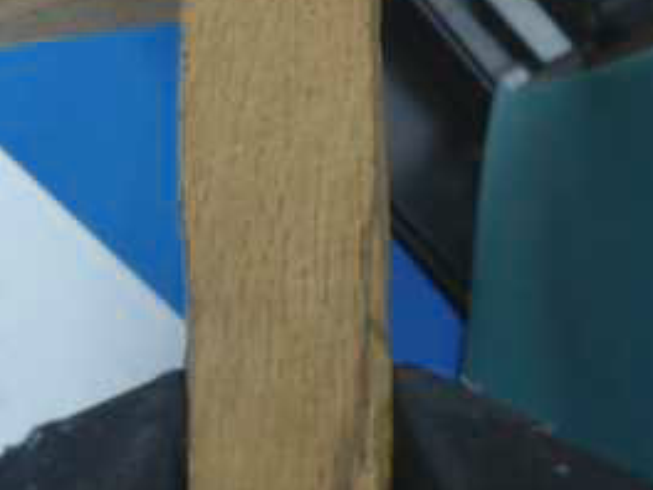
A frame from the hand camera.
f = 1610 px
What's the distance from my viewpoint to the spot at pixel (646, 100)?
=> ~66.0 centimeters
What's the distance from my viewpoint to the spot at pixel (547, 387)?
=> ~59.3 centimeters
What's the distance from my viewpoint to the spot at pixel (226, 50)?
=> ~14.9 centimeters
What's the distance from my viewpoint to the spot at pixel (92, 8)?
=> ~16.0 centimeters
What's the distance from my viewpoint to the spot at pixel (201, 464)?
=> ~13.3 centimeters
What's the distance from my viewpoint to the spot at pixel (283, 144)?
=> ~14.4 centimeters
